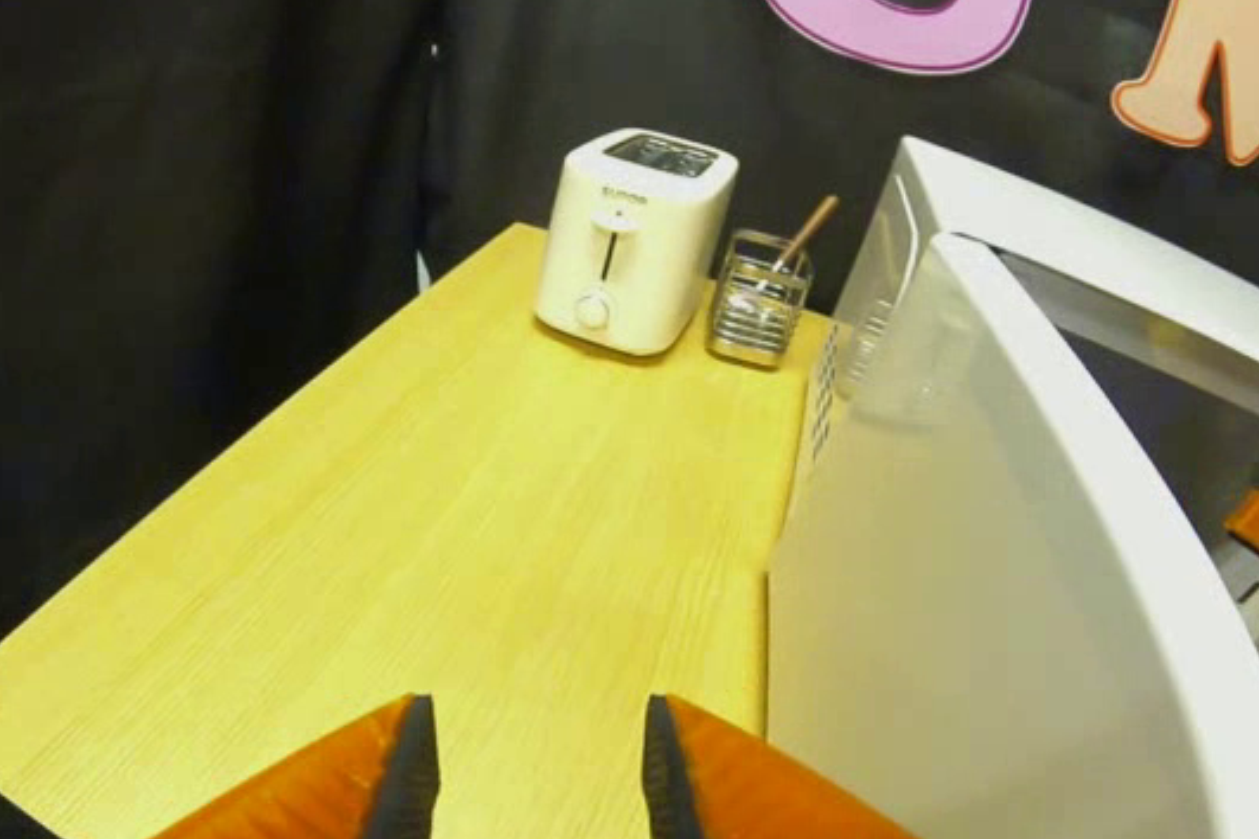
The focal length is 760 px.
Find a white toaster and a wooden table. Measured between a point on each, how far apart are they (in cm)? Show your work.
White toaster: at (634, 238), depth ≈ 54.3 cm
Wooden table: at (435, 581), depth ≈ 36.7 cm
Difference in the image plane ≈ 26.2 cm
Depth difference = 54.3 − 36.7 = 17.6 cm
Total distance = √(difference in the image plane² + depth difference²) = √(26.2² + 17.6²) = 31.6 cm
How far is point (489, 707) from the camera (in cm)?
31.0
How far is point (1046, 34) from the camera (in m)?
0.525
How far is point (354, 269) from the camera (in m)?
0.831
